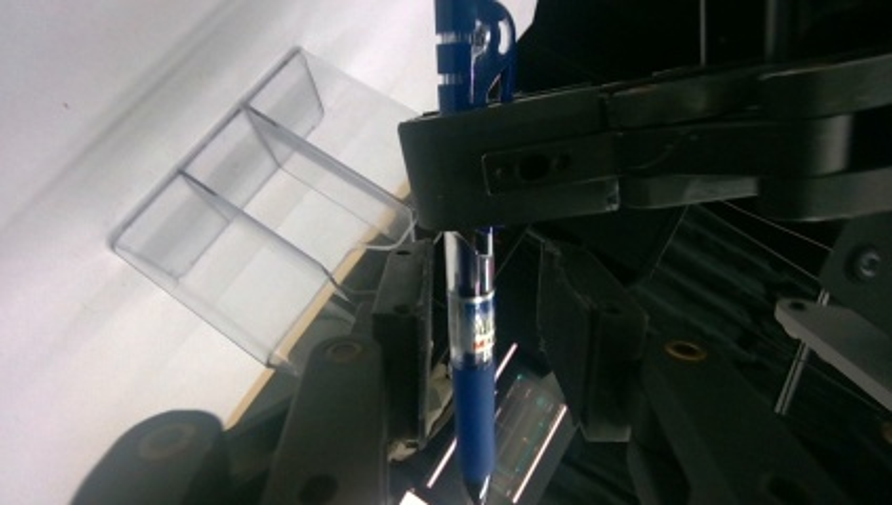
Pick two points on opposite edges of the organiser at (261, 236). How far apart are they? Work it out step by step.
True span ≈ 12.2 cm
Edge pixels: (196, 312), (394, 103)
Span in the image = √((394 - 196)² + (312 - 103)²) = 288 px
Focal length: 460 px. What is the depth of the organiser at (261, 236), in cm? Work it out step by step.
Depth = focal length · true span / span in the image = 460 · 12.2 / 288 = 19.5 cm
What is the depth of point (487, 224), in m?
0.093
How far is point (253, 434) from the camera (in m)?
0.062
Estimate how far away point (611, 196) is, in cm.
8.6
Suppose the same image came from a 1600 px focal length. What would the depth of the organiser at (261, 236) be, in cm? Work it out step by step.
Depth = focal length · true span / span in the image = 1600 · 12.2 / 288 = 67.8 cm
